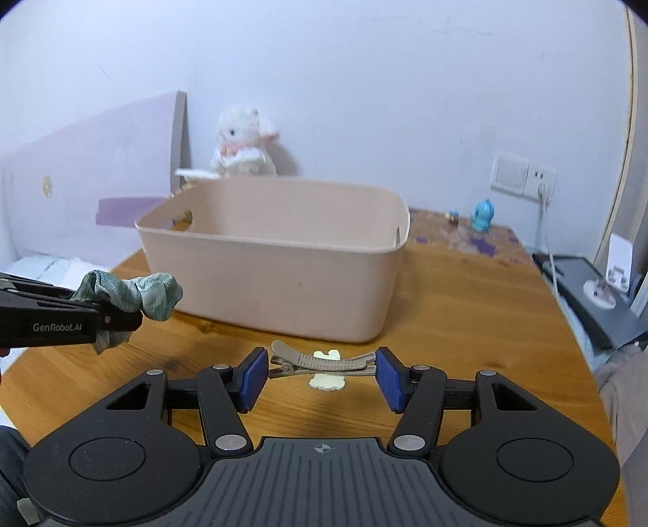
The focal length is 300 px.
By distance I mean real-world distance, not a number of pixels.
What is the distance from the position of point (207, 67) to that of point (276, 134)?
12.29 inches

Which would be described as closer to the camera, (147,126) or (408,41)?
(408,41)

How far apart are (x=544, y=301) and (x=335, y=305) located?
0.371 m

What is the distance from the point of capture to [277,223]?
460 mm

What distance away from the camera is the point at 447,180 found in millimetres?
647

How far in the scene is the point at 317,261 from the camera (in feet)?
0.819

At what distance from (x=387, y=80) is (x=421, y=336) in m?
0.559

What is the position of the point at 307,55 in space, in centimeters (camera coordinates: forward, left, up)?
(55.1, 3.9, 53.1)

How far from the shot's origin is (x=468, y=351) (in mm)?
316

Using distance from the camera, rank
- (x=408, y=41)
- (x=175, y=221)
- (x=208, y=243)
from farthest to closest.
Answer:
1. (x=408, y=41)
2. (x=175, y=221)
3. (x=208, y=243)

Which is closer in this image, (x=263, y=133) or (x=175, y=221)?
(x=175, y=221)

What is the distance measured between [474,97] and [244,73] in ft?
1.798

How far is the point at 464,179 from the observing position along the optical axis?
24.95 inches

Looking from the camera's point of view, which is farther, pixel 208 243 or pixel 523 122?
pixel 523 122

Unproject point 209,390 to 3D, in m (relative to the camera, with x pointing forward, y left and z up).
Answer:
(0.081, 0.033, -0.031)

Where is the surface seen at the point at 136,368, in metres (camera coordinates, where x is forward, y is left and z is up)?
(0.275, 0.204, -0.090)

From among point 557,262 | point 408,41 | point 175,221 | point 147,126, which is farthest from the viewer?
point 147,126

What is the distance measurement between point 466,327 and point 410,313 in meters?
0.076

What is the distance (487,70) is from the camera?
0.475 m

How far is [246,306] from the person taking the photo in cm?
30.0

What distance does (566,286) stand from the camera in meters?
0.506

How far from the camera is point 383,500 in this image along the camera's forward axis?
0.136ft

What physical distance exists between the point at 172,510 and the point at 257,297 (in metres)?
0.257
